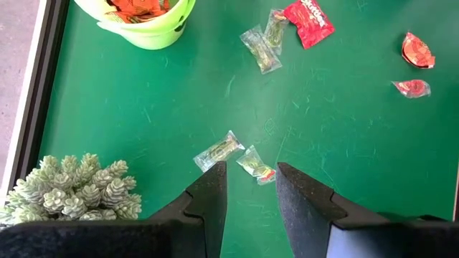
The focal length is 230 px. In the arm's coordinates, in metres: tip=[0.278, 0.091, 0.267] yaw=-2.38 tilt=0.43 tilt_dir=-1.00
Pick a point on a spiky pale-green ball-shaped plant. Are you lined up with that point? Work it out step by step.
Spiky pale-green ball-shaped plant: at (72, 189)
Where the gripper would land: (224, 155)
Gap right in the image ~ -0.177 m
Gap up in the image ~ -0.034 m
Image right, in the arm's axes = (cos(yaw), sin(yaw)) = (cos(-2.38), sin(-2.38)) = (-0.724, -0.690)
Image up, in the arm's axes = (-sin(yaw), cos(yaw)) = (0.690, -0.724)
Move = gap right * image right + gap up * image up = -0.177 * (-0.724, -0.690) + (-0.034) * (0.690, -0.724) = (0.105, 0.147) m
New position = tip + move = (0.278, 0.091) + (0.105, 0.147) = (0.383, 0.238) m
Length of the move = sqrt(0.105**2 + 0.147**2) = 0.181 m
Lined up (within 0.02 m)? 0.181 >= 0.02, so no
